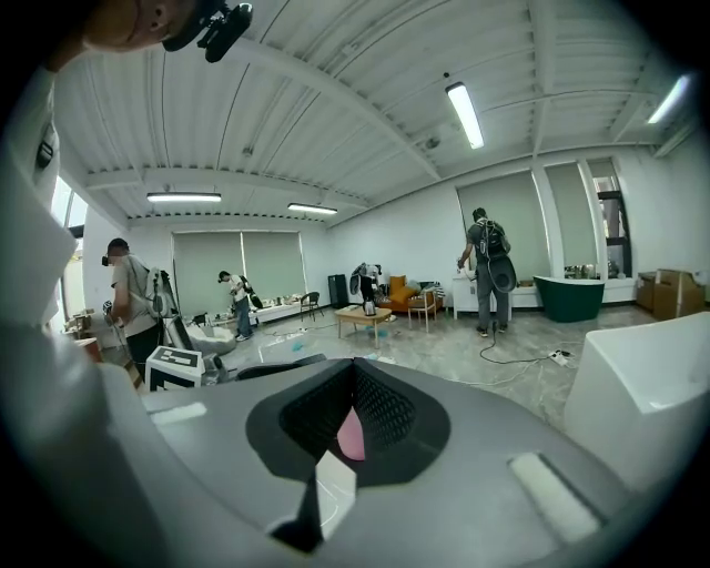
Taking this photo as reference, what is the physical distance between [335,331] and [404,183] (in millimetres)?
3585

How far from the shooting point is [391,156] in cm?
245.0

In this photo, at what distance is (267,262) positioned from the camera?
14.739 ft

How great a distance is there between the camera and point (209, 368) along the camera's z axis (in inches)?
6.36

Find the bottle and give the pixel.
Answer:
[350, 434]

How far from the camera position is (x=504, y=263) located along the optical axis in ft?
5.87

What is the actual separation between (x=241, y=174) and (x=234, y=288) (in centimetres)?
221.0

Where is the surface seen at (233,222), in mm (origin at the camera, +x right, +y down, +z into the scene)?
(-3185, -1473, 3706)

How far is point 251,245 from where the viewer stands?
4.17 m

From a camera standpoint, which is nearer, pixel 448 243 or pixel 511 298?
pixel 511 298

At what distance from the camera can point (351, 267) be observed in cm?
523.0

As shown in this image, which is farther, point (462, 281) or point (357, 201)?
point (357, 201)

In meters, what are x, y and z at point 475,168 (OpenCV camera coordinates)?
(2.274, -2.102, 2.439)

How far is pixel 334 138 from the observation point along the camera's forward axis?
1.90 meters

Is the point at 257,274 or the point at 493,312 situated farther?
the point at 257,274

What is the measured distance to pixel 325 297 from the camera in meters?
5.63

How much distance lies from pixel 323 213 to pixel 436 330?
438.6 cm

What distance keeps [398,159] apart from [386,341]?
306.9 centimetres
